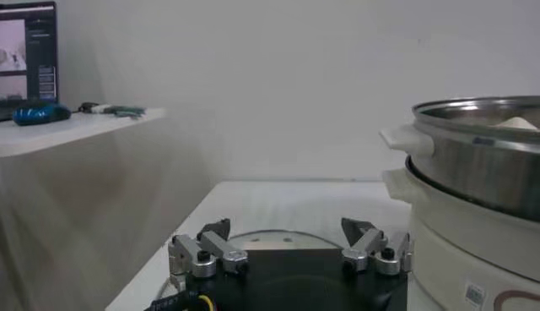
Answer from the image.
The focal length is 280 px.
shallower of point [470, 291] and point [207, 84] ... point [470, 291]
point [209, 203] depth ... 639 millimetres
point [445, 74] camera range ... 615 millimetres
point [409, 85] distance to camera ... 634 millimetres
